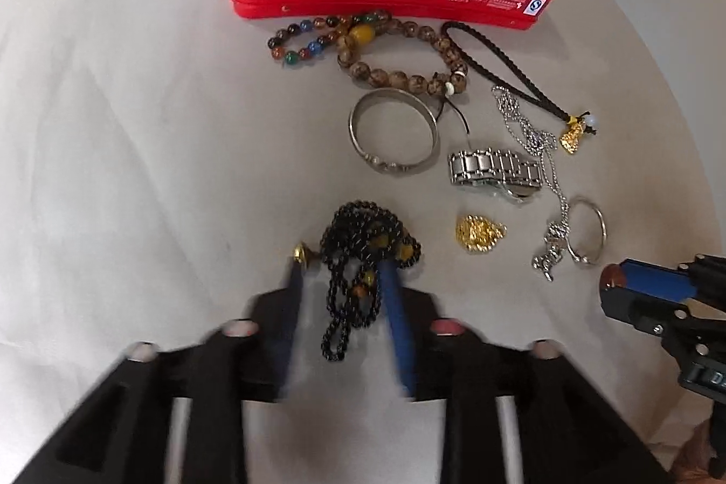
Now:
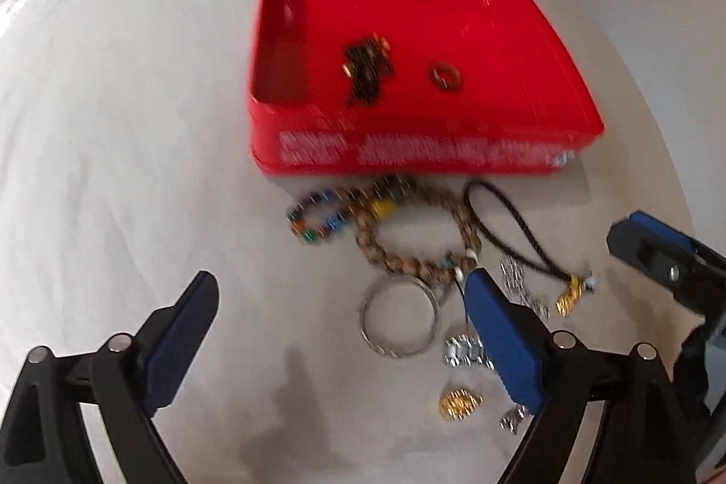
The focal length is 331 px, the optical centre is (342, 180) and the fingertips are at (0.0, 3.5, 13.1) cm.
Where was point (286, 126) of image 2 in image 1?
out of view
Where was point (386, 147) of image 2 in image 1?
out of view
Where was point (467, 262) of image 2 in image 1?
[456, 78]
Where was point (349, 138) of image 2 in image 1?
out of view
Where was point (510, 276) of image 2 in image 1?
[505, 107]
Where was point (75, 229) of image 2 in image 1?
[55, 97]
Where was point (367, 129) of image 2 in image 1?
out of view
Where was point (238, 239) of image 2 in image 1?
[217, 69]
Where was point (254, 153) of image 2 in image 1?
out of view
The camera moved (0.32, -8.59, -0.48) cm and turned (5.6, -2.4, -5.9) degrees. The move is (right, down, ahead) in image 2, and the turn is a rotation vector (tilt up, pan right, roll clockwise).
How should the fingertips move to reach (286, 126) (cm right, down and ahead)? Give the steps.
In image 1: out of view, so can't triangulate
Depth by eye ≈ 15.3 cm
Right of the camera = (x - centre x) · depth / focal length = (286 - 342) · 15.3 / 331 = -2.6 cm
Down from the camera = (y - centre y) · depth / focal length = (126 - 180) · 15.3 / 331 = -2.5 cm
Offset = (right, down, depth) - fingertips = (-2.6, -2.5, 15.3) - (0.0, 3.5, 13.1) = (-2.6, -6.0, 2.2) cm
If I closed now, would that point be between the fingertips? no
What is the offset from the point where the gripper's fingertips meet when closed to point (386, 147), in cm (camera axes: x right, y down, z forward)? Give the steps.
In image 1: out of view, so can't triangulate
Depth by eye ≈ 18.0 cm
Right of the camera = (x - centre x) · depth / focal length = (386 - 342) · 18.0 / 331 = 2.4 cm
Down from the camera = (y - centre y) · depth / focal length = (147 - 180) · 18.0 / 331 = -1.8 cm
Offset = (right, down, depth) - fingertips = (2.4, -1.8, 18.0) - (0.0, 3.5, 13.1) = (2.4, -5.3, 4.9) cm
If I closed now, would that point be between the fingertips? no
